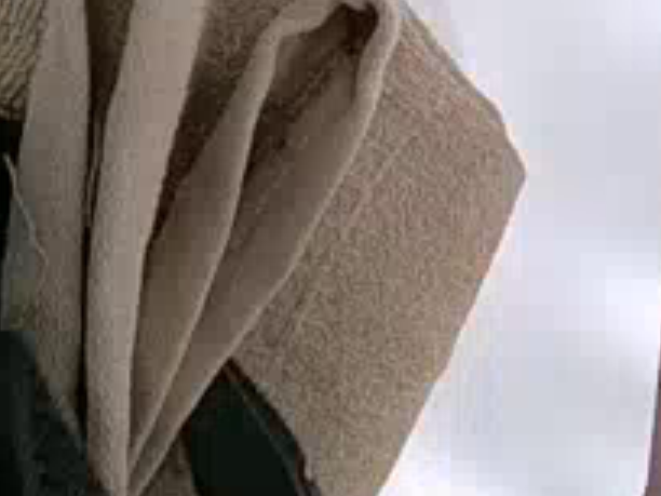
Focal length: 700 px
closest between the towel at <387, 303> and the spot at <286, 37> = The spot at <286, 37>
